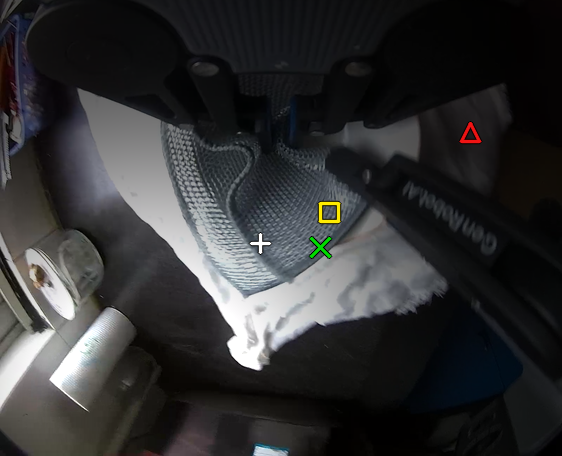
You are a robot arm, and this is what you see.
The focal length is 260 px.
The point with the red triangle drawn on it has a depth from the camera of 14.7 cm.
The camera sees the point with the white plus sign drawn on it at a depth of 12.4 cm.
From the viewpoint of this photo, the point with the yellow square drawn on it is 12.8 cm away.
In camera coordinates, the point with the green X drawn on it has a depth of 12.7 cm.
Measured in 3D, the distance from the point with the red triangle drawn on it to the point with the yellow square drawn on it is 12.9 cm.
